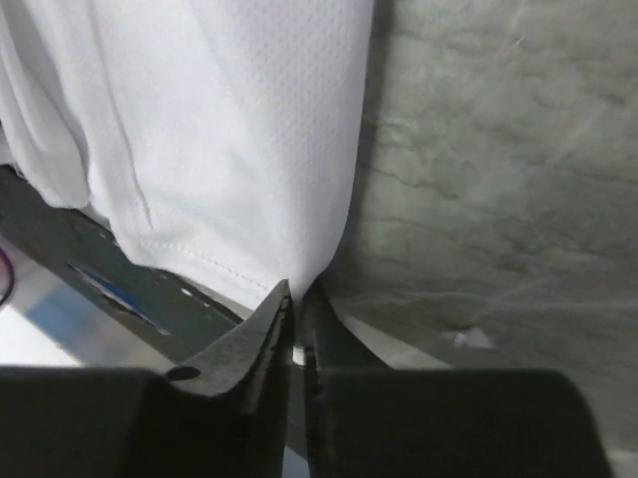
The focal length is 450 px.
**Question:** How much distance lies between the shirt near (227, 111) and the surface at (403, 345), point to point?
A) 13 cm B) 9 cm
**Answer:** B) 9 cm

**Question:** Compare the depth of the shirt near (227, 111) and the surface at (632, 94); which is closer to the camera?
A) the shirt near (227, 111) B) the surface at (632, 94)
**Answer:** B) the surface at (632, 94)

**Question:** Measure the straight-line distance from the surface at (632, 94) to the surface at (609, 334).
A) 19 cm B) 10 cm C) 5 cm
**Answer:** C) 5 cm

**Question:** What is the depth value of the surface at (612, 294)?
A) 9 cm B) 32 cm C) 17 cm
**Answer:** A) 9 cm

